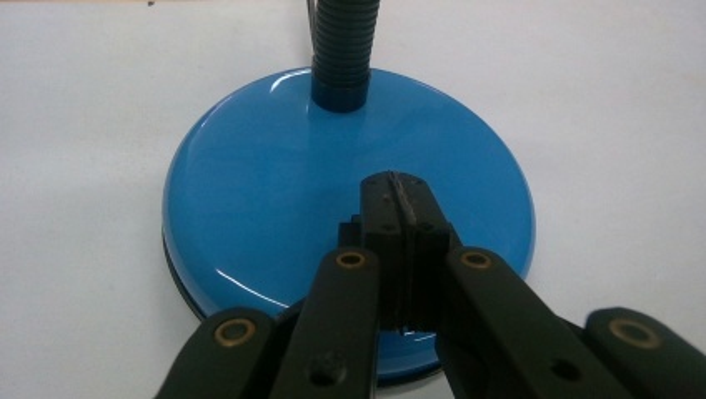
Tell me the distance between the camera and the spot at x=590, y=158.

187 millimetres

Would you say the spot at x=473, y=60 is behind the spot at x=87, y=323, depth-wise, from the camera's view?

yes

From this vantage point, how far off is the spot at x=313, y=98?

152 millimetres

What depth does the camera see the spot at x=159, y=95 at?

182 millimetres

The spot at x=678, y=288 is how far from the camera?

144 millimetres

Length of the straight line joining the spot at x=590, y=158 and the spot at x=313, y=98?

146 millimetres

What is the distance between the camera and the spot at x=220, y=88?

190 millimetres

